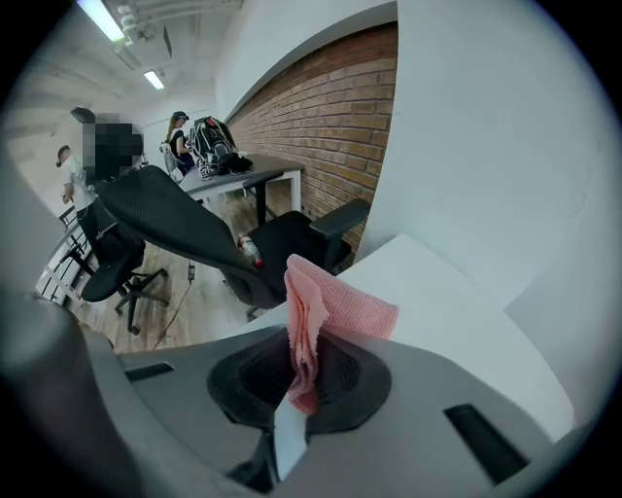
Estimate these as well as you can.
> Am I right that the spot at pixel (363,131) is closer to the camera than the desk at pixel (262,166), or not?
yes
> I want to know how far the cloth at pixel (330,306) is from the camera. No need to be exact.
12 cm
> Camera-to-spot at pixel (330,242) range? No need to be exact.
46 cm
